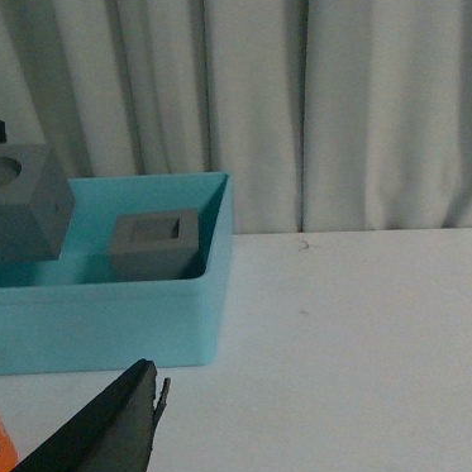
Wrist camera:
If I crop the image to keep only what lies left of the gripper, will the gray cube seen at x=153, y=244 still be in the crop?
yes

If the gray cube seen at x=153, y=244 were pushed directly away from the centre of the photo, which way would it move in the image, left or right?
left

